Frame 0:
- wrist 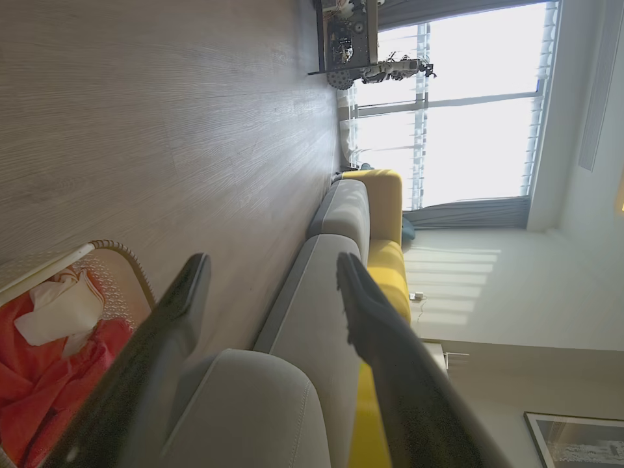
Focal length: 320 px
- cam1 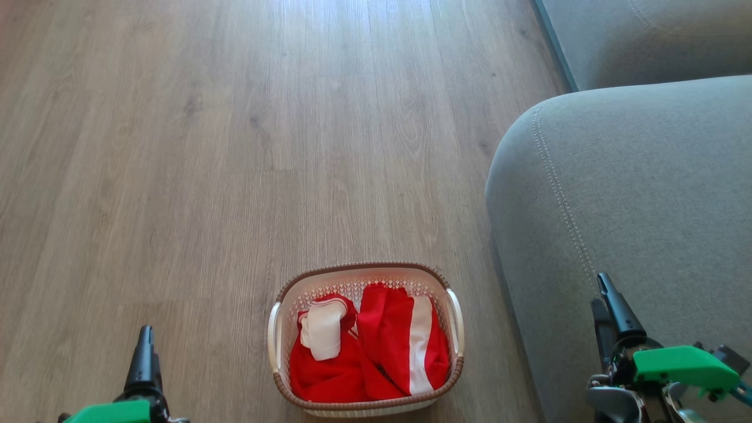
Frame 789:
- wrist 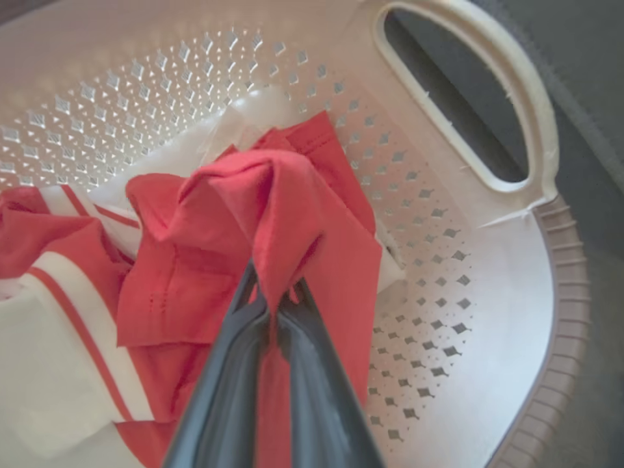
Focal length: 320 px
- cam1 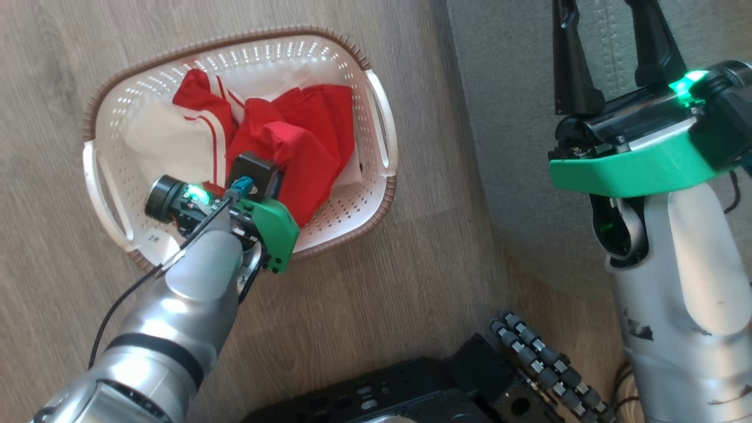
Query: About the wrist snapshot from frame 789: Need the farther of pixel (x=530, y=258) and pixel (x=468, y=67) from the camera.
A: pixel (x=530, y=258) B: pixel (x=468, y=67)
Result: B
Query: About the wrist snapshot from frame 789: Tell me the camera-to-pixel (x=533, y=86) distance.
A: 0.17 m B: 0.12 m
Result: B
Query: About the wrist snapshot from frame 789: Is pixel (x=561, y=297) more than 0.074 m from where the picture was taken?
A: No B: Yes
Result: B
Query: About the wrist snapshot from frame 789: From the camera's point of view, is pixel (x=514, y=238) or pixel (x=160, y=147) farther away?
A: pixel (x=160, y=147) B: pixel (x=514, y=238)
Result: A
